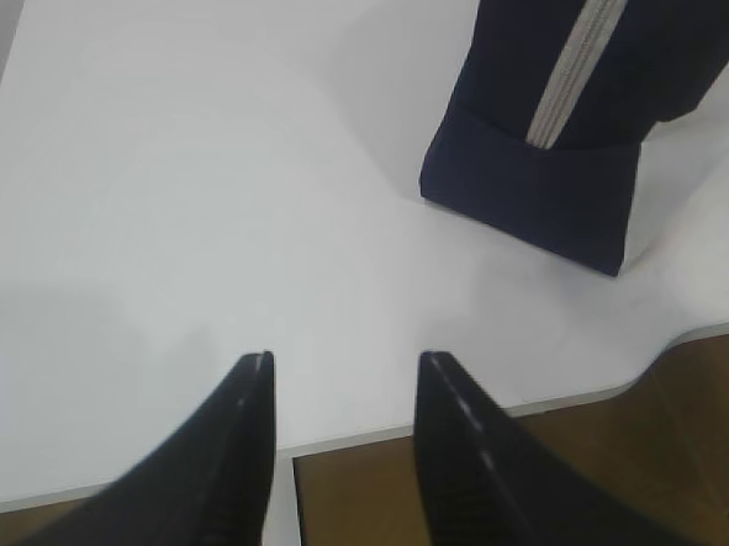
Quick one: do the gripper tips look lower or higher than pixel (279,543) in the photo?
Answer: higher
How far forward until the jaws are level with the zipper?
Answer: ~20.0 cm
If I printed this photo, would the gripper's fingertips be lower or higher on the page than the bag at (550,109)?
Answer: lower
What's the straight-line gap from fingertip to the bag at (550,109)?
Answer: ~24.4 cm
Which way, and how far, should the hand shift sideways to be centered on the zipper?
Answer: right: 11.2 cm
